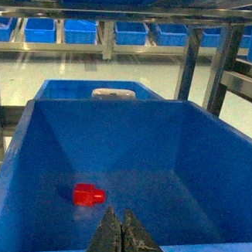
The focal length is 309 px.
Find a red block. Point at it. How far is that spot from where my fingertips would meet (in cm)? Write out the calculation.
Where the fingertips would meet: pixel (115, 216), depth ≈ 10.1 cm
Red block: pixel (89, 194), depth ≈ 57.9 cm
Forward = object depth − fingertip depth = 57.9 − 10.1 = 47.8 cm
Right of the fingertips ≈ -0.7 cm
Down from the fingertips ≈ 6.6 cm
Total distance = √(forward² + right² + down²) = √(47.8² + (-0.7)² + 6.6²) = 48.3 cm
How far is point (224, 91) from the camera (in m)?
1.04
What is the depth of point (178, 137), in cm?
70.6
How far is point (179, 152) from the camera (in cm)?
70.6
